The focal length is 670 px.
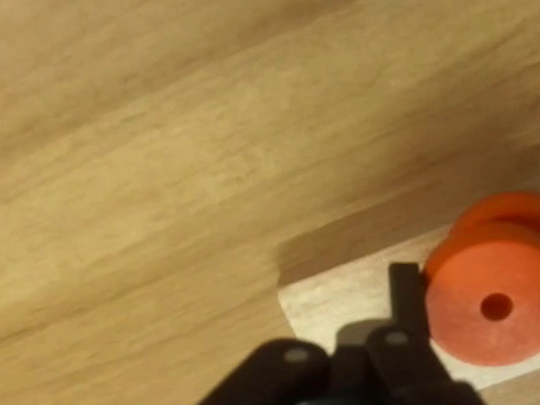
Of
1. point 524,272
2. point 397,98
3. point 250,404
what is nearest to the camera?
point 250,404

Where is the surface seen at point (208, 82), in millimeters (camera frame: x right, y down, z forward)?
(-16, -32, 186)

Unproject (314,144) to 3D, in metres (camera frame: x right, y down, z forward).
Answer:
(0.013, -0.016, 0.188)

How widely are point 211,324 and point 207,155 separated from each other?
0.174 feet

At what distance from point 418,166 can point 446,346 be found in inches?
2.10

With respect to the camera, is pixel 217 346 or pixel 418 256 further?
pixel 217 346

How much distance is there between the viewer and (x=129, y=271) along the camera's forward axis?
0.207 metres

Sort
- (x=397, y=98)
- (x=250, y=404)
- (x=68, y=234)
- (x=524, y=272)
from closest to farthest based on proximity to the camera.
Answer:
(x=250, y=404) < (x=524, y=272) < (x=397, y=98) < (x=68, y=234)

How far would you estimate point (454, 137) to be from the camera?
18.2 centimetres

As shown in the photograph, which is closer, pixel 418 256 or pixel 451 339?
pixel 451 339

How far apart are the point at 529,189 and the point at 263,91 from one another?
0.077 meters

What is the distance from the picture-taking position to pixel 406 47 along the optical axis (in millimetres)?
176

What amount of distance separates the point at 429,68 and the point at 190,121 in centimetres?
6.7

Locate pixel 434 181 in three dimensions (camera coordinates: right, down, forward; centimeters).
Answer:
(4.7, -0.6, 18.6)

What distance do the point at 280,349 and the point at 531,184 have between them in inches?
3.86

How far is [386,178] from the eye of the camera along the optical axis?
18.8cm

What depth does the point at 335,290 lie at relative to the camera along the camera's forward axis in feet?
0.622

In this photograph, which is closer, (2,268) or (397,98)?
(397,98)

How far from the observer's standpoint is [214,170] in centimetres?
19.4

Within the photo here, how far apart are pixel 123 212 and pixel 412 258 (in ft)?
0.275

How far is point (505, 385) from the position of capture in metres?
0.203

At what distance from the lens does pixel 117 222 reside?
203mm

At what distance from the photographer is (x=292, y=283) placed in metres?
0.192
